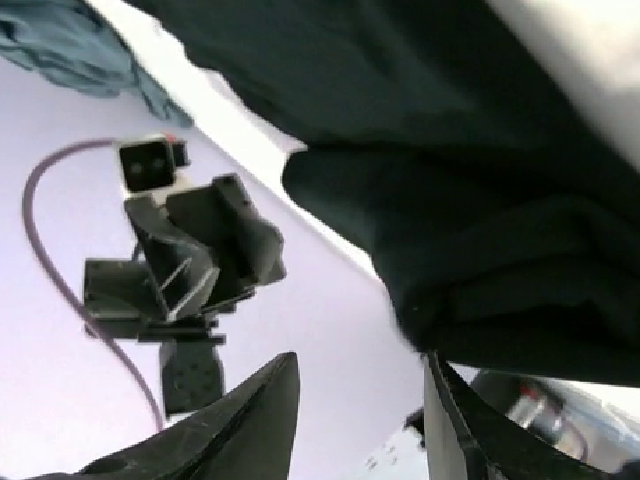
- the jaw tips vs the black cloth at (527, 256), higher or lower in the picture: lower
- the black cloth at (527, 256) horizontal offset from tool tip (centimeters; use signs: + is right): 5
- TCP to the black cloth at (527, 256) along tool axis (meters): 0.04
